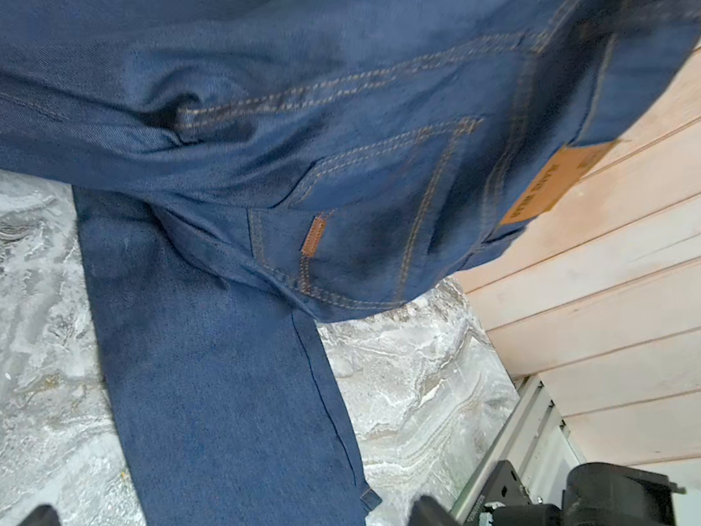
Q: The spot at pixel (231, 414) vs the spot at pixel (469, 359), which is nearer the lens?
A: the spot at pixel (231, 414)
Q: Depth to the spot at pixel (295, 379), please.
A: 36.8 centimeters
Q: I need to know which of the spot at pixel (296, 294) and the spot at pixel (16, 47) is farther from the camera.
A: the spot at pixel (296, 294)
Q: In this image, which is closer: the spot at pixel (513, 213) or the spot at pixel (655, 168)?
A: the spot at pixel (513, 213)
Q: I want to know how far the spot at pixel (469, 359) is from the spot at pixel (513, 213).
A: 33.3 centimeters
